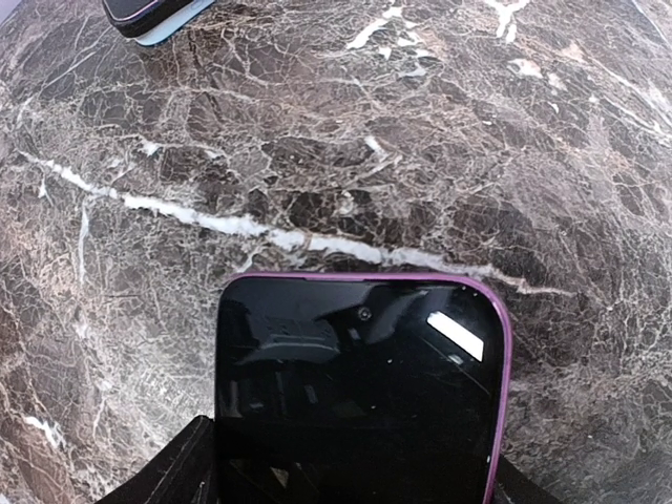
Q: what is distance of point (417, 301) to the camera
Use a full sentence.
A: Point (417, 301) sits 3.5 inches from the camera.
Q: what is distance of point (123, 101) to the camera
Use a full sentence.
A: Point (123, 101) sits 5.9 inches from the camera.
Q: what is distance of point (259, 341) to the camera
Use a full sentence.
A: Point (259, 341) sits 3.7 inches from the camera.
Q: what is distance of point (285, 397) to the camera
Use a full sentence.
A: Point (285, 397) sits 3.5 inches from the camera.
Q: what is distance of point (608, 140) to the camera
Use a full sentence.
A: Point (608, 140) sits 4.5 inches from the camera.
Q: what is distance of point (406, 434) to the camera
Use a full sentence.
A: Point (406, 434) sits 3.2 inches from the camera.
